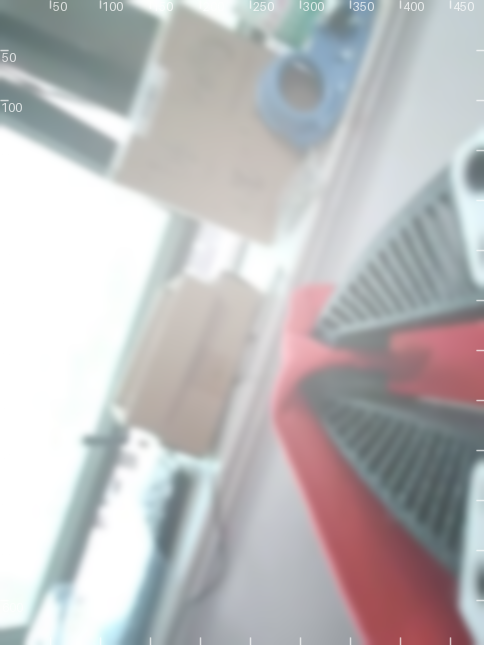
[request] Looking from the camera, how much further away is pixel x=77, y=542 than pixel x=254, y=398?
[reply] 0.338 meters
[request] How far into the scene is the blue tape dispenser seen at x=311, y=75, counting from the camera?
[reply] 0.549 meters
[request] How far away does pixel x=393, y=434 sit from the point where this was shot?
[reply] 0.100 meters
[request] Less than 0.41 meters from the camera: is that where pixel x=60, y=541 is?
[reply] no
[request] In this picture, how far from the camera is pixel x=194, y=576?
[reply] 0.502 meters
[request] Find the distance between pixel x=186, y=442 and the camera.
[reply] 0.502 meters
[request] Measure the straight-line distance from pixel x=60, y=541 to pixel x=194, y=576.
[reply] 0.439 meters
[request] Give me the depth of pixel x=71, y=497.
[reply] 0.859 meters
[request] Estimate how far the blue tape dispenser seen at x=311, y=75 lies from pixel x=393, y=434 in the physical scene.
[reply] 0.531 meters
